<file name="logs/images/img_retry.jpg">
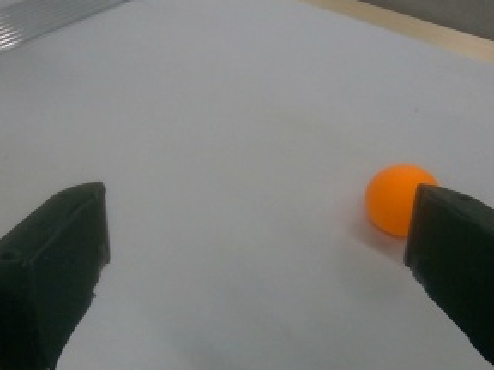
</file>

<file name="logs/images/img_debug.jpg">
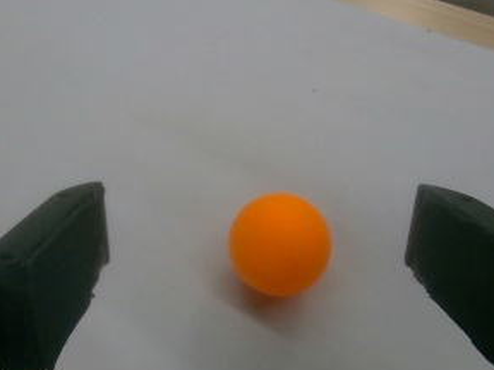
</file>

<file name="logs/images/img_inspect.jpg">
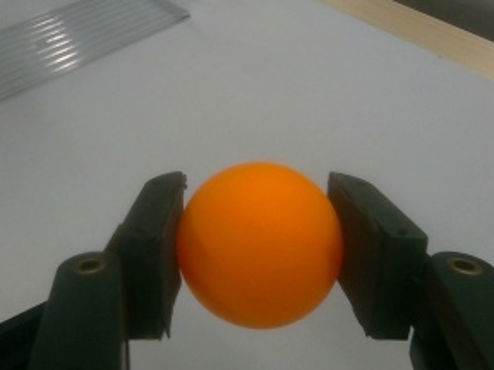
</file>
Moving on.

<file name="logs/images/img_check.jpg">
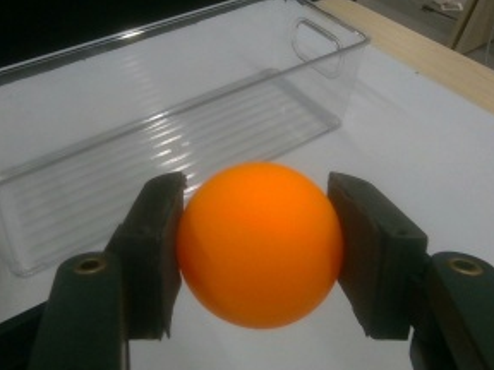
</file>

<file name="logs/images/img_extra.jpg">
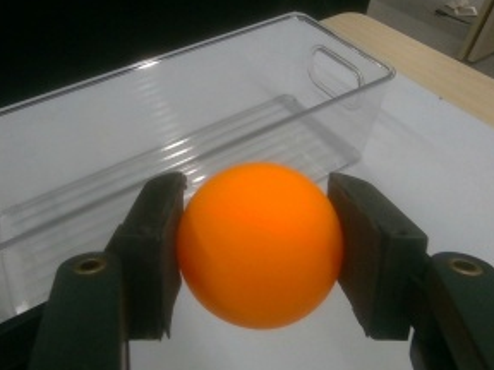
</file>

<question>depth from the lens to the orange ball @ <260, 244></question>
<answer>7.0 cm.</answer>
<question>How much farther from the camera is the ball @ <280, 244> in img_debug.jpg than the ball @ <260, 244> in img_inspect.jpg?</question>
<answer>6.6 cm.</answer>
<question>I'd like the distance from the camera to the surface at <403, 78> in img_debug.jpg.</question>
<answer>25.8 cm.</answer>
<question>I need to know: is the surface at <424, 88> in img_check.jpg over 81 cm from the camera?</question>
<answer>No.</answer>
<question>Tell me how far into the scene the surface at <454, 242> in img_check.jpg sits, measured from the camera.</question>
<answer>23.5 cm.</answer>
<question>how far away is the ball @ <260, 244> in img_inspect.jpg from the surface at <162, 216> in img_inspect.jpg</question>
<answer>2.1 cm.</answer>
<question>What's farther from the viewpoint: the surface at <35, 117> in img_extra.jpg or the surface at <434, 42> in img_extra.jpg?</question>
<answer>The surface at <434, 42> in img_extra.jpg.</answer>
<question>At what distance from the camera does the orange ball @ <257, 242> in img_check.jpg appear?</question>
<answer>7.0 cm.</answer>
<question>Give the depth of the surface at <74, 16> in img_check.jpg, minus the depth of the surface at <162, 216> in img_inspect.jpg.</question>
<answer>91.3 cm.</answer>
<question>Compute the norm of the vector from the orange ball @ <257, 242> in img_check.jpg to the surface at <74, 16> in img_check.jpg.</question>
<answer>114.5 cm.</answer>
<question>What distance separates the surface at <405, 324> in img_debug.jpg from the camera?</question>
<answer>16.3 cm.</answer>
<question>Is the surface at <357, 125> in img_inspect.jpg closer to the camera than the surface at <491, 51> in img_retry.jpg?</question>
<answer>Yes.</answer>
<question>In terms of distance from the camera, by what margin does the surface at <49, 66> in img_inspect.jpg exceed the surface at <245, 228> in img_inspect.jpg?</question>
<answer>20.5 cm.</answer>
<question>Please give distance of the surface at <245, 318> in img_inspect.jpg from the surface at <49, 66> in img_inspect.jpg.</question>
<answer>28.3 cm.</answer>
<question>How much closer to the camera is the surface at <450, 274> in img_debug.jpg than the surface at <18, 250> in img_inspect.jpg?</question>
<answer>10.6 cm.</answer>
